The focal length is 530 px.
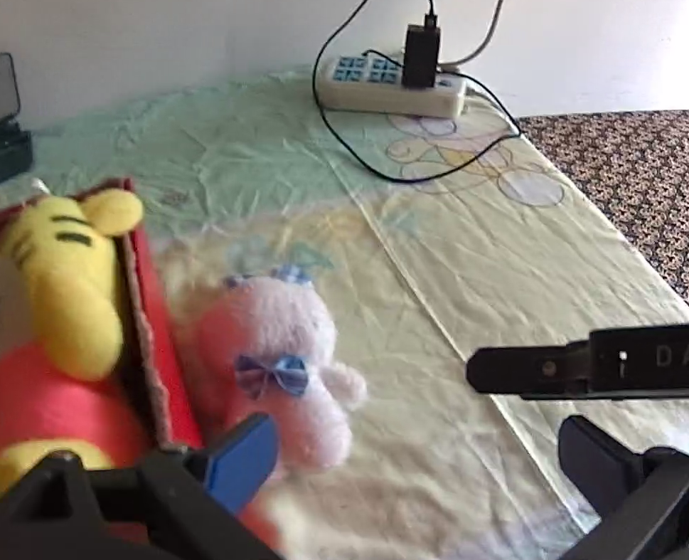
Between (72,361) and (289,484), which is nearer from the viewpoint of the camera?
(72,361)

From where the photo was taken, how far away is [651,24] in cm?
78.5

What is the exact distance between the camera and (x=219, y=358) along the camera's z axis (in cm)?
29.3

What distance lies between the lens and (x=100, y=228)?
224 mm

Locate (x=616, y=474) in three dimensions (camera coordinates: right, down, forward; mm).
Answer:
(57, 42, 97)

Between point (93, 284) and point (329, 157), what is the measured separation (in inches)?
14.44

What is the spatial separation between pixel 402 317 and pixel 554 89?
668mm

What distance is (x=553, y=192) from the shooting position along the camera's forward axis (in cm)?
48.7

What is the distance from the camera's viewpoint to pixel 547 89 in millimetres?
833

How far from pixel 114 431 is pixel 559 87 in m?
0.894

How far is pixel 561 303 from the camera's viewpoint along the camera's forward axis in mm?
385

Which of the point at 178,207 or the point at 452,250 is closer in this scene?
the point at 452,250

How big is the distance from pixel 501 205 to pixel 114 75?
49.9 centimetres

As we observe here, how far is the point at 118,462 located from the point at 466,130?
1.672 feet

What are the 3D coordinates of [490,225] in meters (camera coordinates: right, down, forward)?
(0.126, -0.048, 0.449)

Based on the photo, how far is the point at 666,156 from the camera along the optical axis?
804 mm

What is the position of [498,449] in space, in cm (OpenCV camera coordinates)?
(9.1, 10.3, 30.0)

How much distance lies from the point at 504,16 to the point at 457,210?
0.441 metres

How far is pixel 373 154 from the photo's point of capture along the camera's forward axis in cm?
52.9

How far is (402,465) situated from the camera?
0.295m

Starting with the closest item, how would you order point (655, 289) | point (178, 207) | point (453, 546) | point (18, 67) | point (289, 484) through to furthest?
point (453, 546)
point (289, 484)
point (655, 289)
point (178, 207)
point (18, 67)

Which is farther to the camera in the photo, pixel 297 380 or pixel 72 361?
pixel 297 380

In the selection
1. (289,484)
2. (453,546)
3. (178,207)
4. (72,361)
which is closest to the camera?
(72,361)
